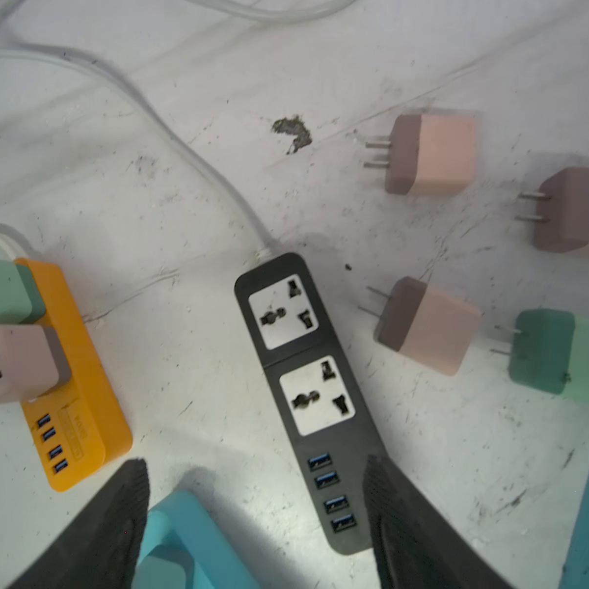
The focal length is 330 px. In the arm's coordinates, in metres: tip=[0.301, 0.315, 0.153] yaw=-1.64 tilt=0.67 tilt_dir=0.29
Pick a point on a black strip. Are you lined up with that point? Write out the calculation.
Black strip: pixel (308, 381)
Spot straight below the gripper: (296, 405)
Gap right in the image ≈ 0.007 m
Gap up in the image ≈ 0.013 m
Image right, in the arm's axes = (cos(yaw), sin(yaw)) = (cos(-1.64), sin(-1.64)) = (-0.069, -0.998)
Image up, in the arm's axes = (-sin(yaw), cos(yaw)) = (0.998, -0.069)
Move = gap right × image right + gap up × image up = 0.007 × (-0.069, -0.998) + 0.013 × (0.998, -0.069) = (0.012, -0.008) m
New position = tip + move = (0.301, 0.315) + (0.012, -0.008) = (0.313, 0.307) m
Length of the move = √(0.012² + (-0.008)²) = 0.014 m
Lined up (within 0.02 m)? 0.014 < 0.02, so yes
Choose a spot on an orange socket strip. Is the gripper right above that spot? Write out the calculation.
Orange socket strip: pixel (87, 408)
Spot straight below the gripper: (296, 405)
Gap right in the image ≈ -0.141 m
Gap up in the image ≈ -0.008 m
Image right, in the arm's axes = (cos(yaw), sin(yaw)) = (cos(-1.64), sin(-1.64)) = (-0.069, -0.998)
Image up, in the arm's axes = (-sin(yaw), cos(yaw)) = (0.998, -0.069)
Move = gap right × image right + gap up × image up = -0.141 × (-0.069, -0.998) + (-0.008) × (0.998, -0.069) = (0.002, 0.141) m
New position = tip + move = (0.301, 0.315) + (0.002, 0.141) = (0.303, 0.456) m
Length of the move = √(0.002² + 0.141²) = 0.141 m
Lined up (within 0.02 m)? 0.141 ≥ 0.02, so no
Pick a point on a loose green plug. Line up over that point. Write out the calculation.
Loose green plug: pixel (578, 357)
Spot straight below the gripper: (296, 405)
Gap right in the image ≈ 0.144 m
Gap up in the image ≈ 0.027 m
Image right, in the arm's axes = (cos(yaw), sin(yaw)) = (cos(-1.64), sin(-1.64)) = (-0.069, -0.998)
Image up, in the arm's axes = (-sin(yaw), cos(yaw)) = (0.998, -0.069)
Move = gap right × image right + gap up × image up = 0.144 × (-0.069, -0.998) + 0.027 × (0.998, -0.069) = (0.017, -0.146) m
New position = tip + move = (0.301, 0.315) + (0.017, -0.146) = (0.318, 0.169) m
Length of the move = √(0.017² + (-0.146)²) = 0.147 m
Lined up to begin with (within 0.02 m)? 0.147 ≥ 0.02, so no
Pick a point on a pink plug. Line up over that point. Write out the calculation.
Pink plug: pixel (16, 364)
Spot straight below the gripper: (296, 405)
Gap right in the image ≈ -0.157 m
Gap up in the image ≈ 0.022 m
Image right, in the arm's axes = (cos(yaw), sin(yaw)) = (cos(-1.64), sin(-1.64)) = (-0.069, -0.998)
Image up, in the arm's axes = (-sin(yaw), cos(yaw)) = (0.998, -0.069)
Move = gap right × image right + gap up × image up = -0.157 × (-0.069, -0.998) + 0.022 × (0.998, -0.069) = (0.033, 0.155) m
New position = tip + move = (0.301, 0.315) + (0.033, 0.155) = (0.334, 0.470) m
Length of the move = √(0.033² + 0.155²) = 0.158 m
Lined up to begin with (within 0.02 m)? 0.158 ≥ 0.02, so no
